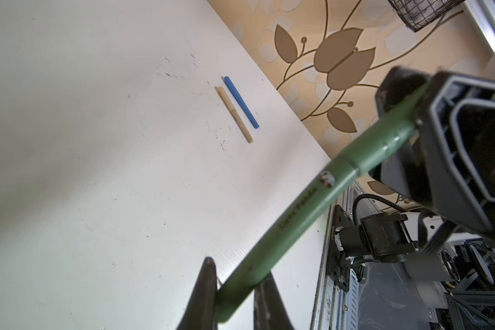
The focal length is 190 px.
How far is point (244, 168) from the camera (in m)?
0.396
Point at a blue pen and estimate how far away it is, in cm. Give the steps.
Location: (226, 78)
Endpoints: (225, 77), (257, 128)
Size in pixels = sqrt((257 - 225)**2 + (128 - 77)**2) = 60 px
Physical size ~ 13.8 cm
Distance = focal length * physical size / size in pixels = 190 * 13.8 / 60 = 43.7 cm
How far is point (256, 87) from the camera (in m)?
0.548
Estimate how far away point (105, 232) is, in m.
0.223
